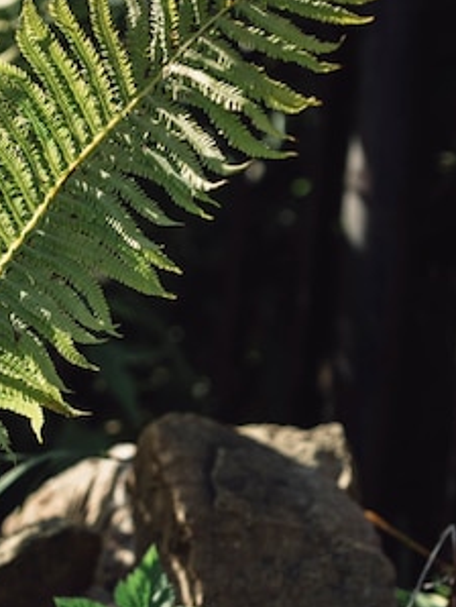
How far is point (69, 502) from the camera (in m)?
3.107
